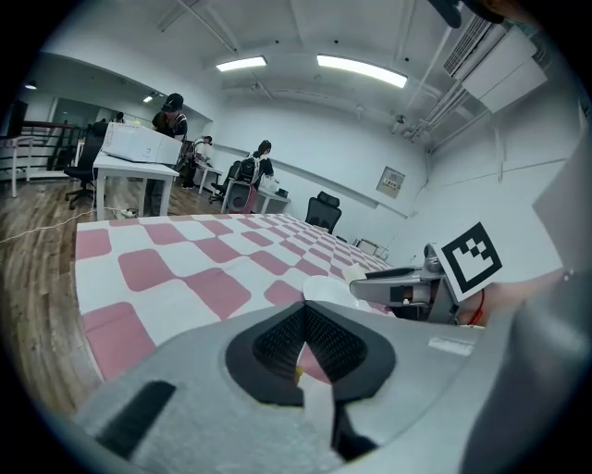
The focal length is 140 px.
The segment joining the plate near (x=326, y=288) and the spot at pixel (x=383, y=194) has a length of 2.88 m.
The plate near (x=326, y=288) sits 0.28 m from the camera.
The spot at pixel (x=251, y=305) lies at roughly 0.17 m from the camera.
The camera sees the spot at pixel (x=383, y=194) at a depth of 2.49 m.
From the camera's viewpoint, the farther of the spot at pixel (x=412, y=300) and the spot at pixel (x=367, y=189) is the spot at pixel (x=367, y=189).
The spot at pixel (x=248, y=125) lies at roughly 2.94 m from the camera.
